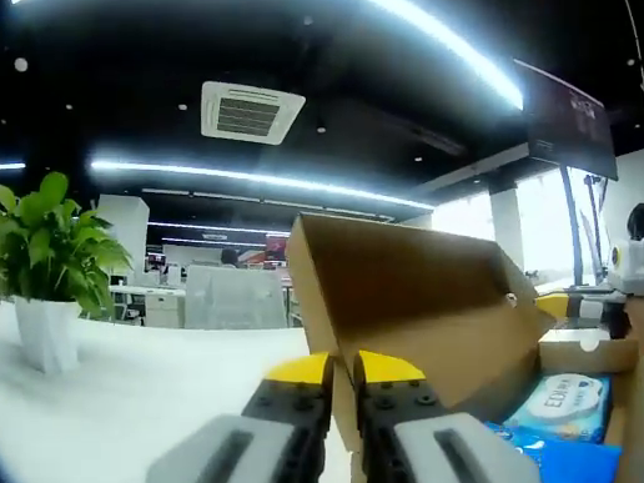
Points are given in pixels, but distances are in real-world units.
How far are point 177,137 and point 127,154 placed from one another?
989 millimetres

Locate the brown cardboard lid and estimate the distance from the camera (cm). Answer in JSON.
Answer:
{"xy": [413, 298], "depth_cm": 21.5}

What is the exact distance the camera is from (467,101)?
2286mm

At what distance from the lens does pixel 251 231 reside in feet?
16.92

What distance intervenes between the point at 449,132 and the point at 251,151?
2670 mm

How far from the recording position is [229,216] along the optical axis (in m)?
5.14

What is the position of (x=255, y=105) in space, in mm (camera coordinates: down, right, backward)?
(-1260, -639, -2152)

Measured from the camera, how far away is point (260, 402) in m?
0.07

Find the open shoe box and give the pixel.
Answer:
[634, 429]

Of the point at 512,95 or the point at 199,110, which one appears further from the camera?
the point at 199,110

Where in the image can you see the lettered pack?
(567,404)

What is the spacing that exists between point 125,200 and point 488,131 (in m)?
6.27

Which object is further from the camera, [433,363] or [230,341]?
[230,341]

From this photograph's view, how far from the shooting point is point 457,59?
1.71 metres

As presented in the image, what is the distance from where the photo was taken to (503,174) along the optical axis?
3.70m

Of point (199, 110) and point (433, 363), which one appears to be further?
point (199, 110)

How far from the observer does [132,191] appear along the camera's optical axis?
4065 millimetres

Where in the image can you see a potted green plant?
(45, 263)

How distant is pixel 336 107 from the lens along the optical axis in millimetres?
2566

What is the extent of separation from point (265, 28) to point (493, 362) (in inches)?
89.53

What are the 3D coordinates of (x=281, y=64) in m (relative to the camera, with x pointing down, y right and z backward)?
(-1.556, -0.383, -1.908)
